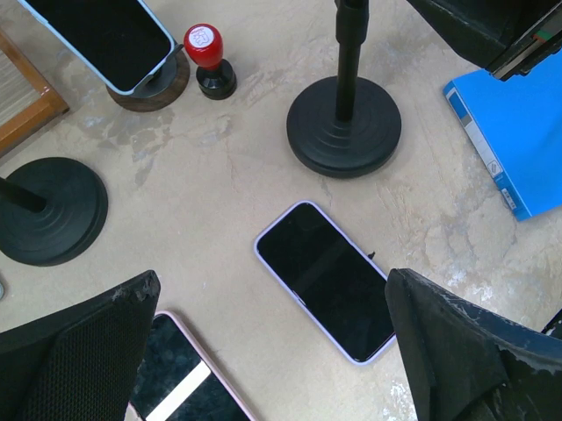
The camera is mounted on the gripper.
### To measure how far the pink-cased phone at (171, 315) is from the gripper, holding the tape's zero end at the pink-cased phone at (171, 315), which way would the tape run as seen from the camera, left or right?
right

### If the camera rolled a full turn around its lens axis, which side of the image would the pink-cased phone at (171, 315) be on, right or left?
left

